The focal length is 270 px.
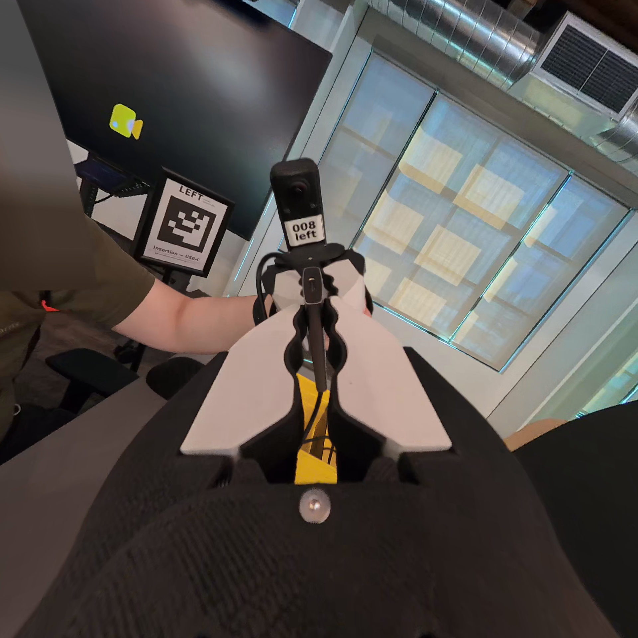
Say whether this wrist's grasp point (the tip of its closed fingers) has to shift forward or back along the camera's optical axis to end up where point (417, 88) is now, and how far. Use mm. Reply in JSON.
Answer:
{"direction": "forward", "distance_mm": 2394}

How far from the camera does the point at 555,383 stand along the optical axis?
2.724m

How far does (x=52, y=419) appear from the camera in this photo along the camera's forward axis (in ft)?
1.715

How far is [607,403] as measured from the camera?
10.415ft

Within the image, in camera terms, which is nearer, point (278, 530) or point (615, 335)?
point (278, 530)

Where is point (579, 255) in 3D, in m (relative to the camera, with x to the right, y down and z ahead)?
(2.733, -0.671, 2.810)

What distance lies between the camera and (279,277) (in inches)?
9.34

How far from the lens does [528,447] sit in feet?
1.306

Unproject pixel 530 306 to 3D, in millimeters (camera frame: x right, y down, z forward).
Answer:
(2360, -135, 2983)

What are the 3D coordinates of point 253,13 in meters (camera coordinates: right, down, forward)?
(-0.305, -1.419, 1.243)

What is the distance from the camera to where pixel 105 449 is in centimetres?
37.9

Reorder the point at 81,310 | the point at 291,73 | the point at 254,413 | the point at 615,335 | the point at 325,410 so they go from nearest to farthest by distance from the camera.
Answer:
the point at 254,413 < the point at 81,310 < the point at 325,410 < the point at 291,73 < the point at 615,335

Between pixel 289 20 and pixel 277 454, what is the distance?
11.771ft

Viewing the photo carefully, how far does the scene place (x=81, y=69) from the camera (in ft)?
4.496

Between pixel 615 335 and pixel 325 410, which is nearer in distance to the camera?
pixel 325 410

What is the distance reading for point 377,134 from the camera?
8.764ft

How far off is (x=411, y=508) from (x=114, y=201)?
3.530m

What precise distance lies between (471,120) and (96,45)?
289.8 centimetres

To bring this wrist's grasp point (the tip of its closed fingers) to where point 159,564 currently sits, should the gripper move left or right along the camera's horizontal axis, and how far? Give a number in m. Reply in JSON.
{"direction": "left", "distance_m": 0.024}

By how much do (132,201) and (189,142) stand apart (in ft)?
5.528

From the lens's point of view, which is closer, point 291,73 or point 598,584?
point 598,584

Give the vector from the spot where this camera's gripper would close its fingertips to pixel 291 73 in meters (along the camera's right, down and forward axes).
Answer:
(-0.132, -1.170, 1.140)

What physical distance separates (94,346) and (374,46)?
10.920 feet

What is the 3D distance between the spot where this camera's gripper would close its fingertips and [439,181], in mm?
3185

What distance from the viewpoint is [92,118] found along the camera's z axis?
4.688 ft

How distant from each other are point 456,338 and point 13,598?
3442 mm

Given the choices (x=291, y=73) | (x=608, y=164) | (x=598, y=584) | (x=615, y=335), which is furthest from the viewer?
(x=615, y=335)
